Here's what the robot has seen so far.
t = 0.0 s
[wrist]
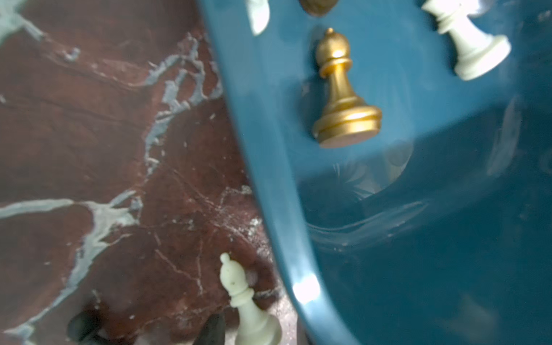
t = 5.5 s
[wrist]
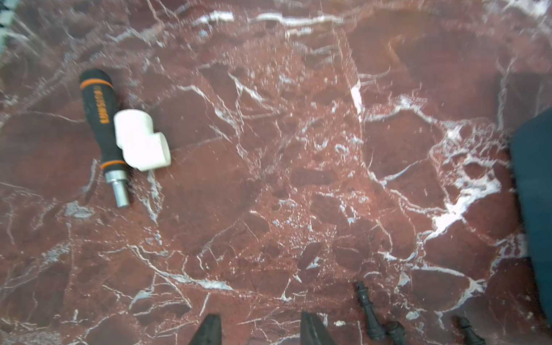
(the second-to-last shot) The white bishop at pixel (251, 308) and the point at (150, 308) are 4.1 centimeters apart.
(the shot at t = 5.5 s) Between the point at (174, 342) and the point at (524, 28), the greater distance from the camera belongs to the point at (524, 28).
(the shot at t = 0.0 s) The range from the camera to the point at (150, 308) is 9.2 centimeters.
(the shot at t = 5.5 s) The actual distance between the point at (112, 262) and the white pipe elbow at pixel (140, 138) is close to 12.4 centimeters.
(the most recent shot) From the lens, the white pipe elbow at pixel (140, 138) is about 24.7 centimeters away.
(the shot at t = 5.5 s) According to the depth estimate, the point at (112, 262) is 23.9 centimeters from the camera.
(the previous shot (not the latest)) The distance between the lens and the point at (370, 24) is 11.1 centimeters.
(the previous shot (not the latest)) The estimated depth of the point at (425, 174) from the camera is 12.4 centimeters.
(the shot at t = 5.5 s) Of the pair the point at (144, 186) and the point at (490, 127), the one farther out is the point at (490, 127).
